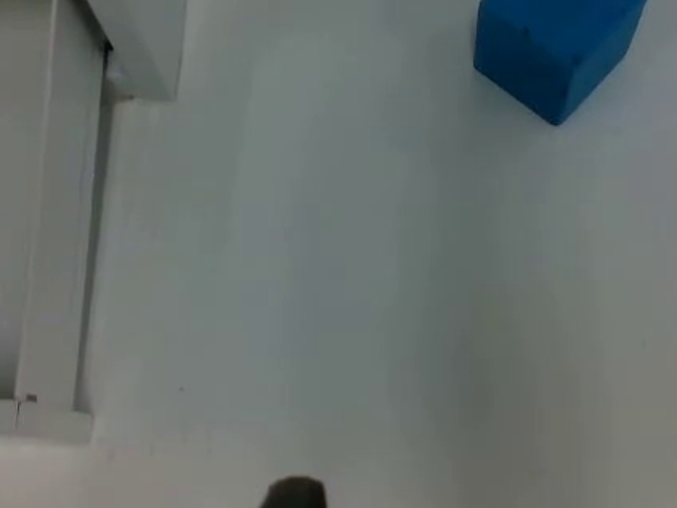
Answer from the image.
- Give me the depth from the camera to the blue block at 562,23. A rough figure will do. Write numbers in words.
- sixteen inches
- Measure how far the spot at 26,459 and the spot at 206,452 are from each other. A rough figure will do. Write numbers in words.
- three inches
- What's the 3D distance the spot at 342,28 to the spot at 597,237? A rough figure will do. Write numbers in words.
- six inches
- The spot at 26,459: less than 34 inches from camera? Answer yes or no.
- yes
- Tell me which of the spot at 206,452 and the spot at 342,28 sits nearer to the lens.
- the spot at 206,452
